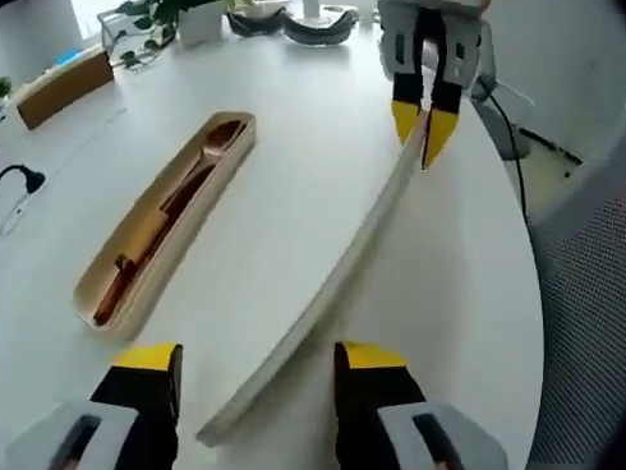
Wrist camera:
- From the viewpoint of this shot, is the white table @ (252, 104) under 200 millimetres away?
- No
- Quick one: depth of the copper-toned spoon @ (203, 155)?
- That's 223 millimetres.
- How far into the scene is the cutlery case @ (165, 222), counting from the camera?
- About 177 millimetres.
